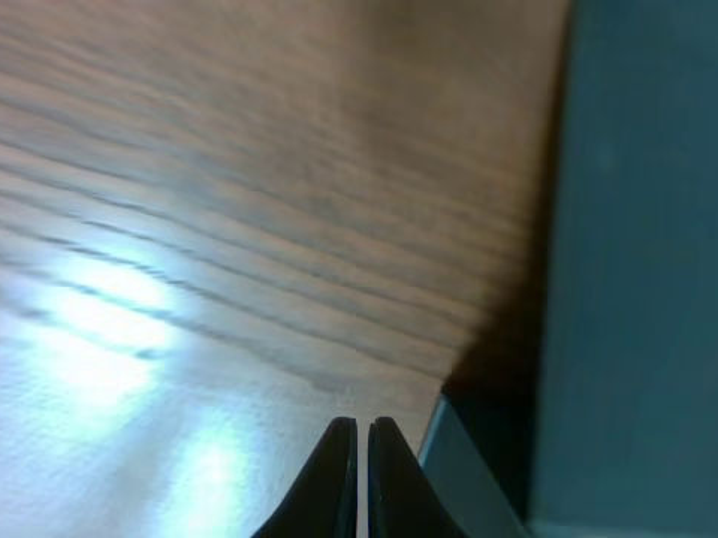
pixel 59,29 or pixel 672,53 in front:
pixel 59,29
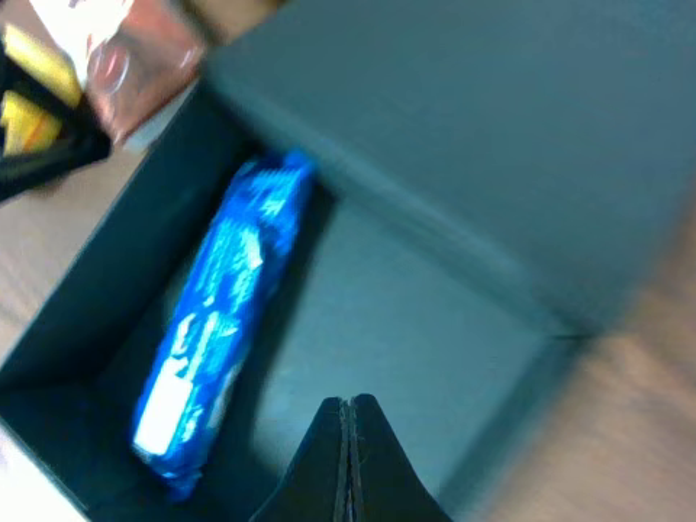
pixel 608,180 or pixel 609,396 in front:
pixel 608,180
